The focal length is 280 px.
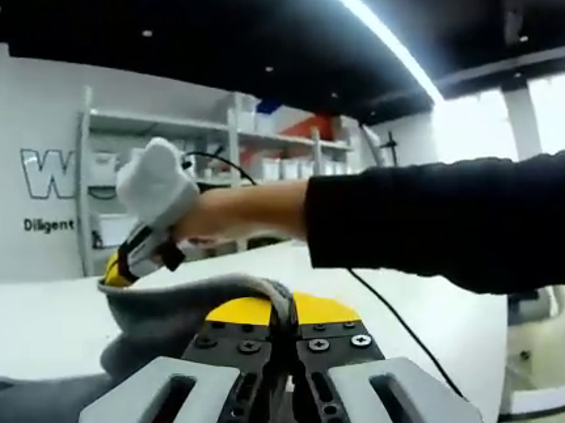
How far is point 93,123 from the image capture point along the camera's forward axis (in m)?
1.900

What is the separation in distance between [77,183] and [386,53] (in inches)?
158.87

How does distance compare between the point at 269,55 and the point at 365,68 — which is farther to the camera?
the point at 365,68

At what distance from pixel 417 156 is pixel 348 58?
3.247 metres

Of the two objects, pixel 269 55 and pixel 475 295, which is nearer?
pixel 475 295

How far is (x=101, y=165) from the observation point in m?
1.922

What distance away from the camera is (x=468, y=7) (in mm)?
2089

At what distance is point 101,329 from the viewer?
0.463 meters

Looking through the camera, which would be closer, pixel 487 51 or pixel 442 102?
pixel 487 51

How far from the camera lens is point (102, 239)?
1.982 m

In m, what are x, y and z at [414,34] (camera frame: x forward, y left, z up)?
(2.819, -1.793, 2.259)

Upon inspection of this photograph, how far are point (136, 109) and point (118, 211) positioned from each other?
1123mm

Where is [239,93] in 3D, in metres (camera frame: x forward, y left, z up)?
(2.895, 0.488, 1.313)

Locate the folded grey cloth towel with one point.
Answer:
(168,316)

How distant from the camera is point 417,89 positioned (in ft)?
14.260

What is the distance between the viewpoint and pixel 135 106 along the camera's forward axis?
8.405ft

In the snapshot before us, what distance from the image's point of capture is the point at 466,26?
98.92 inches

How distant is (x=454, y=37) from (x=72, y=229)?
520.1 centimetres
